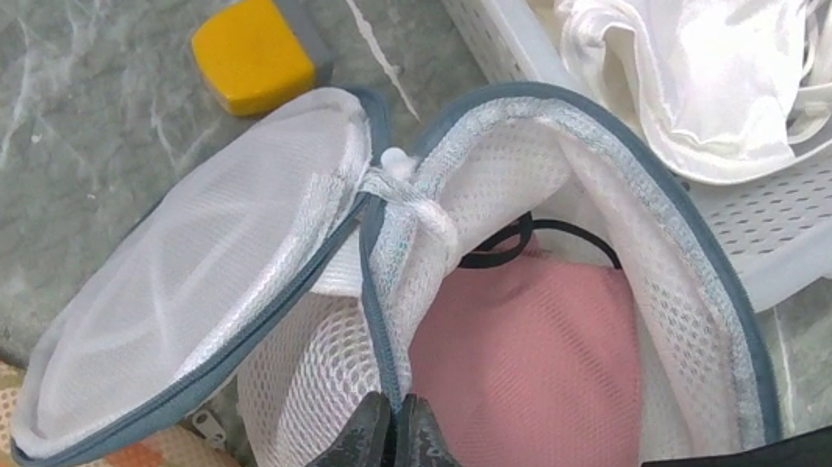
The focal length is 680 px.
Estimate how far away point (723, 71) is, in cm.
32.7
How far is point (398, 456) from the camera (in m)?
0.108
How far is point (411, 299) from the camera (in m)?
0.173
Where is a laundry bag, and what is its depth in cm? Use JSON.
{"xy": [267, 286], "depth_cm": 16.1}
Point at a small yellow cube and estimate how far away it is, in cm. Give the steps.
Position in the image: (258, 46)
Opposite edges: (206, 80), (313, 26)
Span in the image = √((313 − 206)² + (80 − 26)²) = 120 px
True span ≈ 5.3 cm
Distance from the camera = focal length × true span ÷ span in the image = 680 × 5.3 ÷ 120 = 30.0 cm
